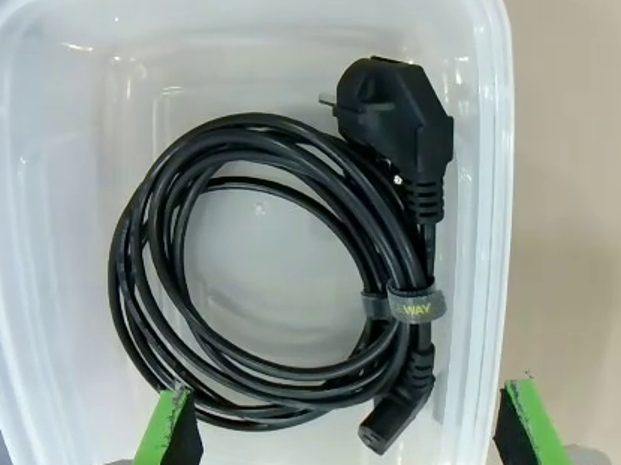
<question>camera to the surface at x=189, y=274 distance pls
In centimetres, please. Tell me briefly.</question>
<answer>The estimated depth of the surface at x=189, y=274 from the camera is 29.7 centimetres.</answer>
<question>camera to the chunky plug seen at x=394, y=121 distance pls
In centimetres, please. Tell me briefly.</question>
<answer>The estimated depth of the chunky plug seen at x=394, y=121 from the camera is 19.6 centimetres.</answer>
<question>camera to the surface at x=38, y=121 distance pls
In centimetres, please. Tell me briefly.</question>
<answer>The estimated depth of the surface at x=38, y=121 from the camera is 23.0 centimetres.</answer>
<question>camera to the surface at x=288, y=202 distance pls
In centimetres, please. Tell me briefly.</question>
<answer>The estimated depth of the surface at x=288, y=202 from the camera is 27.8 centimetres.</answer>
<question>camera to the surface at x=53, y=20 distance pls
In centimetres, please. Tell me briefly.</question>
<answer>The estimated depth of the surface at x=53, y=20 from the camera is 19.8 centimetres.</answer>
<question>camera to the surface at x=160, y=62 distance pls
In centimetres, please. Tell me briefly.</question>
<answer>The estimated depth of the surface at x=160, y=62 from the camera is 26.7 centimetres.</answer>
